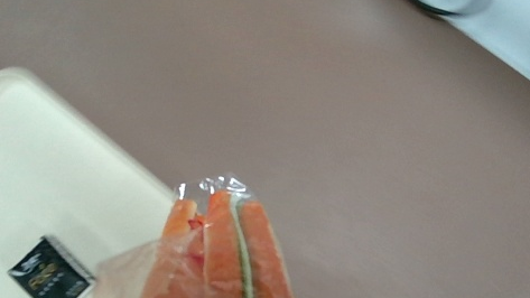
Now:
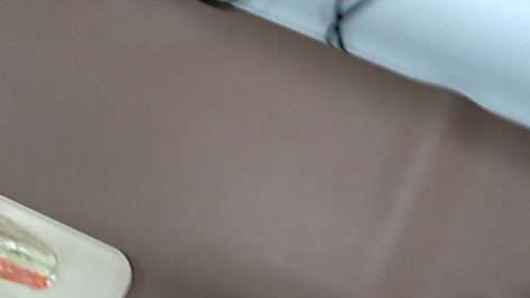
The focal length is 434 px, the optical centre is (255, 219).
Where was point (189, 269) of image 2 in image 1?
out of view
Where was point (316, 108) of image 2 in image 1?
[509, 157]
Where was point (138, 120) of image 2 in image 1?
[307, 120]
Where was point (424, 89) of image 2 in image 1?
out of view
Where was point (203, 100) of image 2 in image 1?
[385, 116]
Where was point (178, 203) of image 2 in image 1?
[331, 224]
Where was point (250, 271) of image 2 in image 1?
out of view
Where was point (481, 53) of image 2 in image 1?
out of view
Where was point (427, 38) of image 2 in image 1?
out of view
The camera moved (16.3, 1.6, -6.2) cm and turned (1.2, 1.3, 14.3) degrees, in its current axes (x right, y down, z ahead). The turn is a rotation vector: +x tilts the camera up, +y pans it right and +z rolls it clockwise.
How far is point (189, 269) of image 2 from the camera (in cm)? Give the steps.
Same point in image 1: out of view, so can't triangulate
Estimated depth: about 52.0 cm
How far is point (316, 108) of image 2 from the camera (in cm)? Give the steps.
Same point in image 1: (509, 157)
Lens distortion: small
With the camera's turn undone = (509, 157) rotated by (-1.2, -1.3, -14.3) degrees = (473, 108)
Disparity in x = 473 - 316 = 157 px
Pixels from centre = 473 - 255 = 218 px
Depth = (focal length * move right - pixels from centre * move ahead) / disparity = (434 * 16.3 - 218 * (-6.2)) / 157 = (7074.2 - (-1351.6)) / 157 = 8425.8 / 157 = 53.7 cm
